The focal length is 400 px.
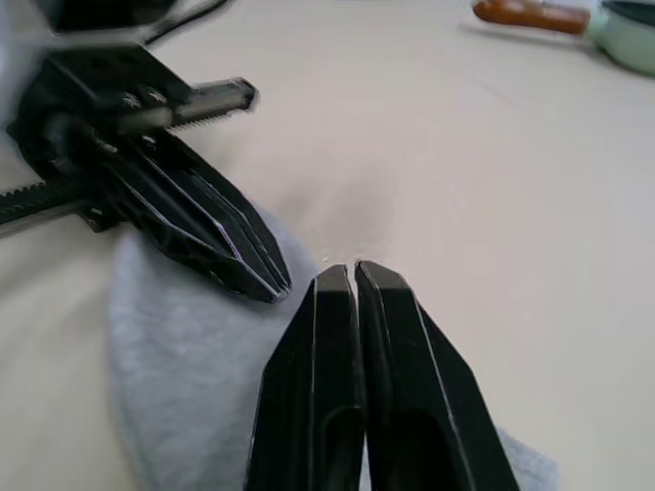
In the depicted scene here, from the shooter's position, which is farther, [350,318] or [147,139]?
[147,139]

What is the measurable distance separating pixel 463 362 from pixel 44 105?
0.14 m

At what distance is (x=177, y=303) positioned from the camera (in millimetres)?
132

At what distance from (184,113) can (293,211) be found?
0.232 ft

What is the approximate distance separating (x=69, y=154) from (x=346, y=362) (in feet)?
0.41

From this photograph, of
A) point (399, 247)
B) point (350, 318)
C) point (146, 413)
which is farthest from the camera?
point (399, 247)

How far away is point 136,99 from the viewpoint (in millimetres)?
126

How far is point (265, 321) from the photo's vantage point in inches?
5.08

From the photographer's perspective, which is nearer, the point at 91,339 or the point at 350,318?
the point at 350,318

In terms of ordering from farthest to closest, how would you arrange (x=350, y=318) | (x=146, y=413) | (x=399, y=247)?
(x=399, y=247)
(x=146, y=413)
(x=350, y=318)

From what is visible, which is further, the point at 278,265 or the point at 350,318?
the point at 278,265

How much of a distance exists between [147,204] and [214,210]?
0.069 ft

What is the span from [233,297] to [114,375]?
0.04m

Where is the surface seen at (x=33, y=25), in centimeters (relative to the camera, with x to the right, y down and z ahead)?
(-9.4, -6.8, 12.6)

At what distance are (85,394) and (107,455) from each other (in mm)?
22

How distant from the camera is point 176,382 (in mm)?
115

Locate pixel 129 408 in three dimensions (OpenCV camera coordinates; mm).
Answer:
(-56, 47, 112)

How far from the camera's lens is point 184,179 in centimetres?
13.5

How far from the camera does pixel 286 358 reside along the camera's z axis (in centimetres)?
6.5

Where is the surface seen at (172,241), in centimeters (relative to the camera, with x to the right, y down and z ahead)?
(-5.1, 0.0, 12.9)

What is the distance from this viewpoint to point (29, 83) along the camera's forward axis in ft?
0.42

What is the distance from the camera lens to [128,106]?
0.394 ft

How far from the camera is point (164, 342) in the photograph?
123mm
